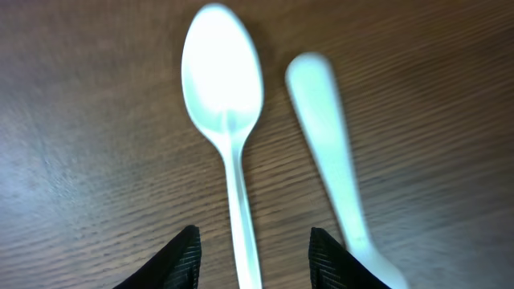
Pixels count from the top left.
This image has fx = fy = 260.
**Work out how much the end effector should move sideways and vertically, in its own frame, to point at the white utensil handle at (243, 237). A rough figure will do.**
Left: 1cm, down: 3cm.

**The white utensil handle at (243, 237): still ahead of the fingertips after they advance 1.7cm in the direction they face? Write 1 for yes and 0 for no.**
1

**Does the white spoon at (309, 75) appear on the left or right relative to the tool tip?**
Right.

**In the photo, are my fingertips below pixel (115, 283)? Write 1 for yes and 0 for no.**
0.

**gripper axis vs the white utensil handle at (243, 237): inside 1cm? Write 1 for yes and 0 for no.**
0

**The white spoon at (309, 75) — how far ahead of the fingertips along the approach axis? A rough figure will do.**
6cm.

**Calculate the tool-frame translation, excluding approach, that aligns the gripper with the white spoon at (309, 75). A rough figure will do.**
Right: 3cm, up: 5cm.

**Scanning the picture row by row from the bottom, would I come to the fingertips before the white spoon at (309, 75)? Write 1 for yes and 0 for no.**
1.

